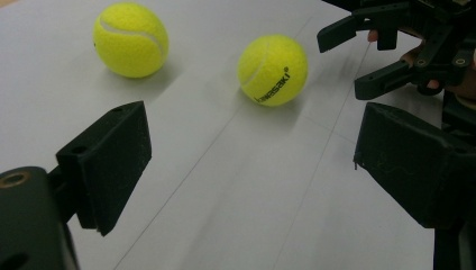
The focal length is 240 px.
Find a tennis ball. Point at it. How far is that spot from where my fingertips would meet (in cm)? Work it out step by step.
Where the fingertips would meet: at (248, 124), depth ≈ 10.8 cm
Tennis ball: at (129, 33), depth ≈ 20.3 cm
Forward = object depth - fingertip depth = 20.3 - 10.8 = 9.5 cm
Right of the fingertips ≈ -9.5 cm
Down from the fingertips ≈ -8.1 cm
Total distance = sqrt(forward^2 + right^2 + down^2) = sqrt(9.5^2 + (-9.5)^2 + (-8.1)^2) = 15.7 cm
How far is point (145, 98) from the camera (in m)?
0.237
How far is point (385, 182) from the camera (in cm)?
8.3
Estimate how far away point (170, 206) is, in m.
0.185
